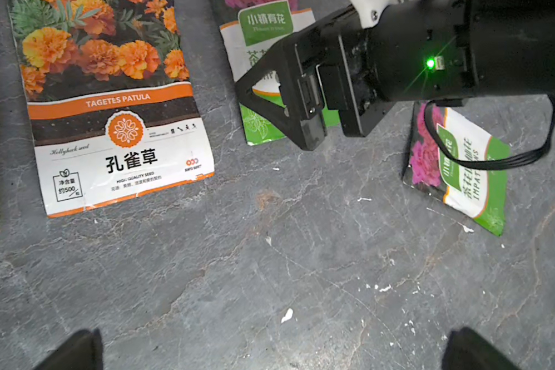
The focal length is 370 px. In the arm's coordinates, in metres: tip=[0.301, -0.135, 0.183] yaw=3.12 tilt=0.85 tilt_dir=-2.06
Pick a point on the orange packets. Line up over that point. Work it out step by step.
Orange packets: pixel (111, 69)
Spot straight below the gripper: (150, 278)
Error right in the image ≈ -0.039 m
Error up in the image ≈ 0.131 m
Image right, in the arm's axes = (cos(yaw), sin(yaw)) = (cos(3.12), sin(3.12)) = (-1.000, 0.022)
Image up, in the arm's axes = (-sin(yaw), cos(yaw)) = (-0.022, -1.000)
Move = error right * image right + error up * image up = -0.039 * (-1.000, 0.022) + 0.131 * (-0.022, -1.000) = (0.036, -0.132) m
New position = tip + move = (0.301, -0.135) + (0.036, -0.132) = (0.337, -0.267) m
Distance to move = sqrt(0.036^2 + (-0.132)^2) = 0.137 m
Lined up already (within 0.02 m)? 0.137 >= 0.02, so no
